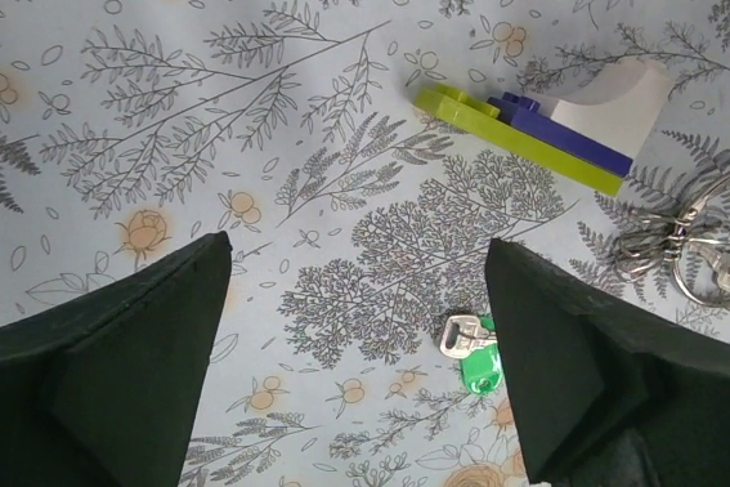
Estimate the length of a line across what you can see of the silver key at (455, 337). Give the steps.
Real size ≈ 2.4 cm
Edge pixels: (441, 345), (481, 325)
Size in the image = √((481 - 441)² + (345 - 325)²) = 45 px
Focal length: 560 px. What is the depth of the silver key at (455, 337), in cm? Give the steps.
Depth = focal length × real size / size in the image = 560 × 2.4 / 45 = 29.9 cm
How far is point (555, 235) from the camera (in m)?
0.288
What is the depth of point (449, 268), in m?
0.282
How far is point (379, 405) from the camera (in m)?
0.297
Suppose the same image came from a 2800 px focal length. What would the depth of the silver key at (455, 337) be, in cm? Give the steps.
Depth = focal length × real size / size in the image = 2800 × 2.4 / 45 = 149.3 cm
